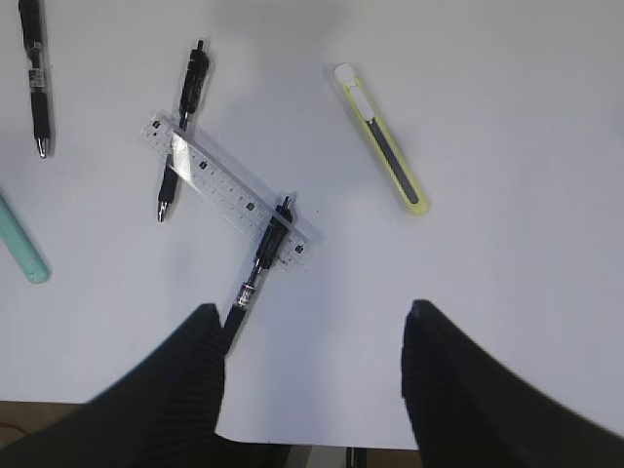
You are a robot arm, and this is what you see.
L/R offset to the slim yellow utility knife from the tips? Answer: Right by 5.4 cm.
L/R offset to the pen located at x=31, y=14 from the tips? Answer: Left by 22.2 cm.
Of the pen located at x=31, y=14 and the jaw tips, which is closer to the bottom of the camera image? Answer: The jaw tips.
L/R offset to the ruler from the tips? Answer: Left by 7.4 cm.
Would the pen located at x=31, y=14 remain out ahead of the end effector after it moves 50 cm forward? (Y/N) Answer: N.
